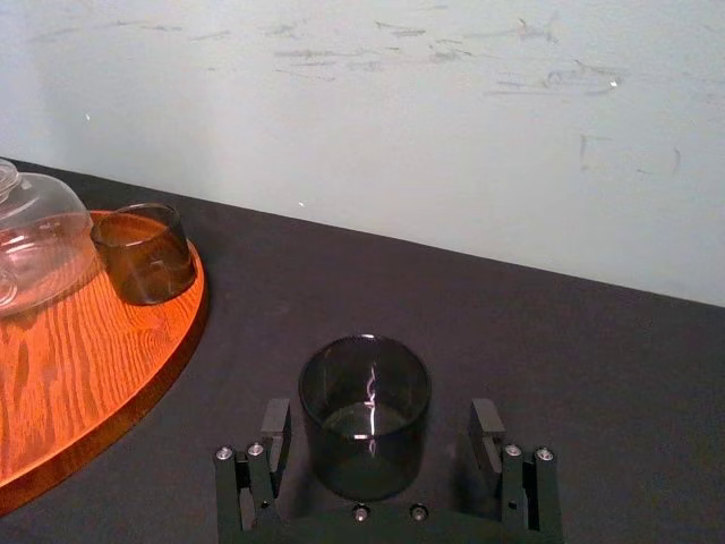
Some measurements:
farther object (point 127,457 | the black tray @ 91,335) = black tray not visible
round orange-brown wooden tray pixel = 68,364
